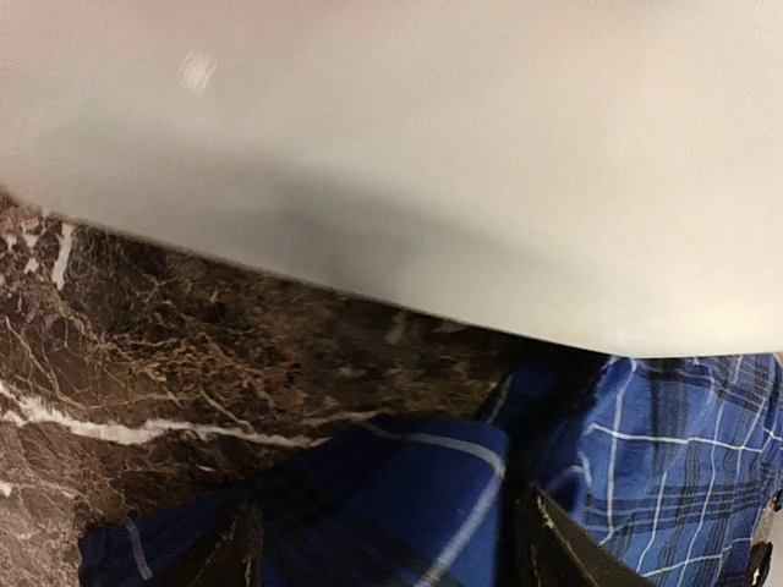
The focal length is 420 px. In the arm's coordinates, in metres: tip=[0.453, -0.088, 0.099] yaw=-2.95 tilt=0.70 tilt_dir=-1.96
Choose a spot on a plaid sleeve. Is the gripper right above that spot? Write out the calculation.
Plaid sleeve: pixel (404, 477)
Going straight down, the gripper lands at: (314, 458)
Error right in the picture ≈ 0.020 m
Error up in the picture ≈ -0.001 m
Picture right, in the arm's axes = (cos(yaw), sin(yaw)) = (cos(-2.95), sin(-2.95)) = (-0.982, -0.190)
Picture up, in the arm's axes = (-sin(yaw), cos(yaw)) = (0.190, -0.982)
Move = error right × picture right + error up × picture up = 0.020 × (-0.982, -0.190) + (-0.001) × (0.190, -0.982) = (-0.020, -0.003) m
New position = tip + move = (0.453, -0.088) + (-0.020, -0.003) = (0.433, -0.091) m
Distance to move = √((-0.020)² + (-0.003)²) = 0.02022 m
Lined up (within 0.02 m)? 0.02022 ≥ 0.02, so no
